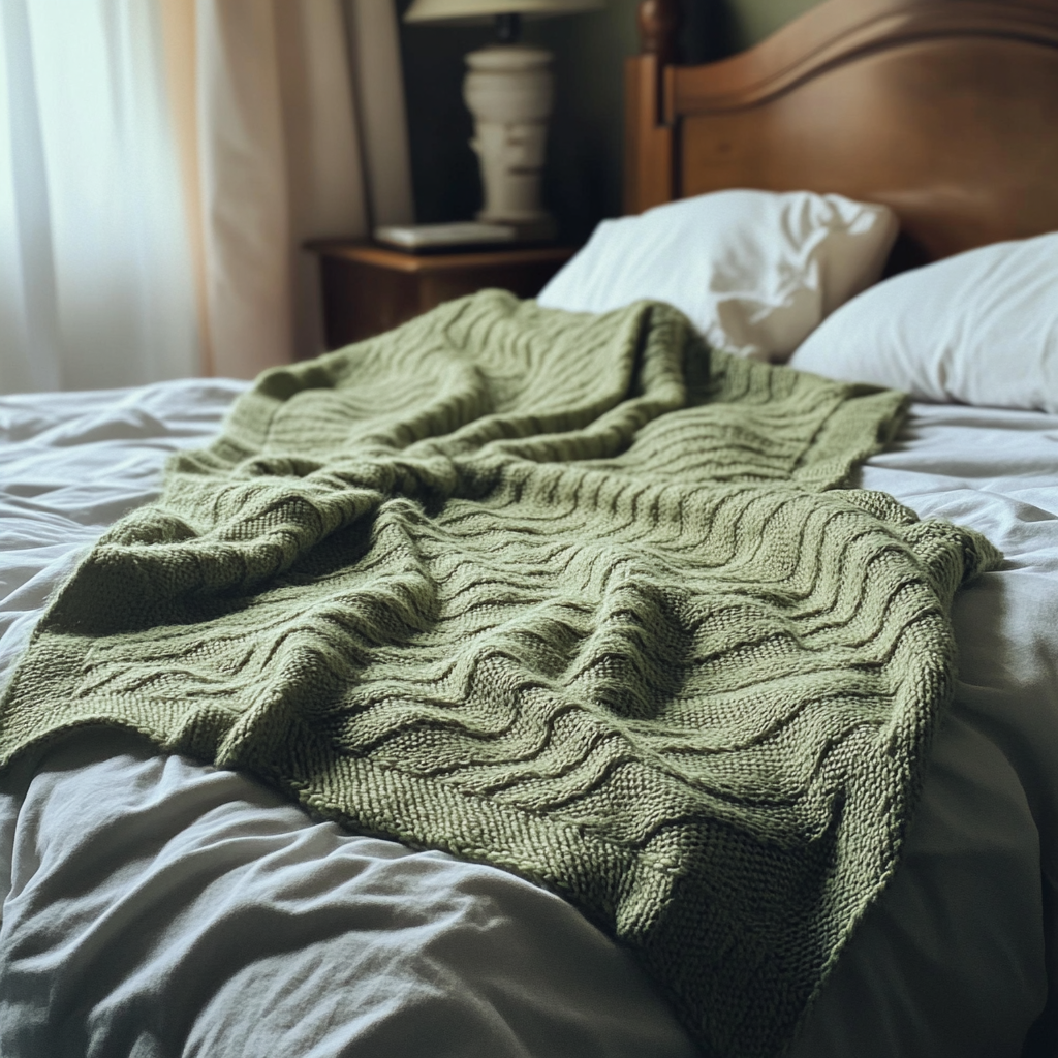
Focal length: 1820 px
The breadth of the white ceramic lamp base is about 0.14 m.
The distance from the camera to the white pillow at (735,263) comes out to 2.86 m.
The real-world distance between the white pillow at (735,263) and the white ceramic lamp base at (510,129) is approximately 0.88 m.
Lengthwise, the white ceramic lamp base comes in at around 0.35 m.
